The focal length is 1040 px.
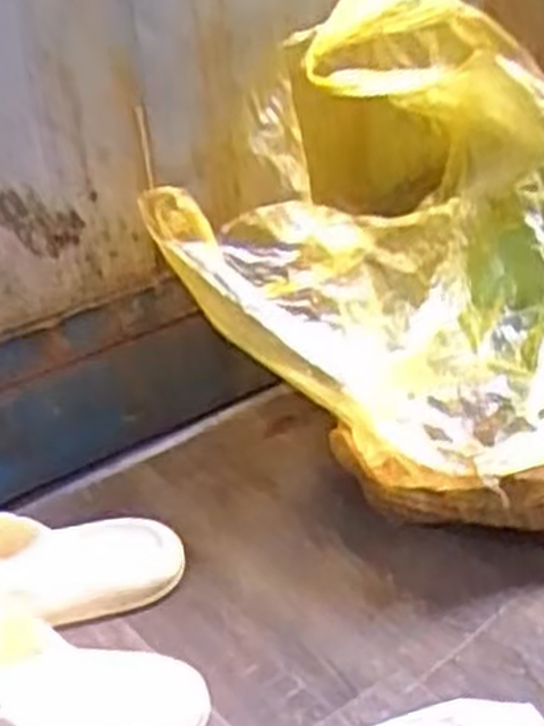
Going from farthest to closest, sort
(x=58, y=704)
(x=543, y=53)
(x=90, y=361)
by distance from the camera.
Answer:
(x=543, y=53), (x=90, y=361), (x=58, y=704)

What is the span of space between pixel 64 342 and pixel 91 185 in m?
0.127

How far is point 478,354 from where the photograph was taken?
35.92 inches

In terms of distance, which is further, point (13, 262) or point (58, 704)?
point (13, 262)

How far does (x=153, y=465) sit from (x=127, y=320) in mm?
130

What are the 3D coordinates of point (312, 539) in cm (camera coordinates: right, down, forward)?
(3.3, 14.5, 85.1)

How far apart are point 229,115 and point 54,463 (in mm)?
315

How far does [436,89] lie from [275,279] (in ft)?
0.807

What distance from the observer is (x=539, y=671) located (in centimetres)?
70.8

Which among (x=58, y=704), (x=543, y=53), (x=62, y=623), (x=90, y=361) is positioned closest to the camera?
(x=58, y=704)

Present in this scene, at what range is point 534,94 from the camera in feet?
2.981

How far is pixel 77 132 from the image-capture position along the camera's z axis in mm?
825

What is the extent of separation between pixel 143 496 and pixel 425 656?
11.73 inches

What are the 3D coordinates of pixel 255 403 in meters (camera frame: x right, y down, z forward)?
(-0.015, 0.040, 1.019)

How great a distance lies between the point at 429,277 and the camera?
942 mm

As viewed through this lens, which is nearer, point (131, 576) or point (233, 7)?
point (131, 576)

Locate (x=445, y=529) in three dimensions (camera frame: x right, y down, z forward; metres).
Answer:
(0.140, 0.133, 0.827)

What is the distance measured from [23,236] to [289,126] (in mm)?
232

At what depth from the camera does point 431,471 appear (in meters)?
0.763

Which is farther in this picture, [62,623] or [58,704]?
[62,623]

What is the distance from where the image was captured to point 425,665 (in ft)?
2.376

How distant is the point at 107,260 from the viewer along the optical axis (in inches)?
34.53

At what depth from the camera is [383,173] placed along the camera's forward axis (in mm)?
1060
